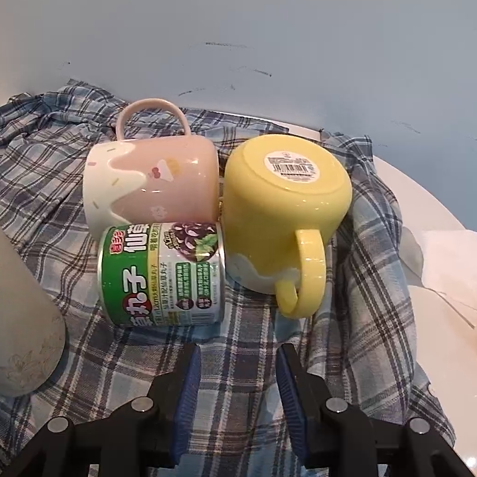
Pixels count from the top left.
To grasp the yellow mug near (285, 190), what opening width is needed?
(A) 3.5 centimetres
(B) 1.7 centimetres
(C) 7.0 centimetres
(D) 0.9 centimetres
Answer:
(C)
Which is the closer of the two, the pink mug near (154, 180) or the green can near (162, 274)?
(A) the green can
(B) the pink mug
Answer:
(A)
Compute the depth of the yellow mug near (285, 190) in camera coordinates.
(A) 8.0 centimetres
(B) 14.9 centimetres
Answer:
(B)
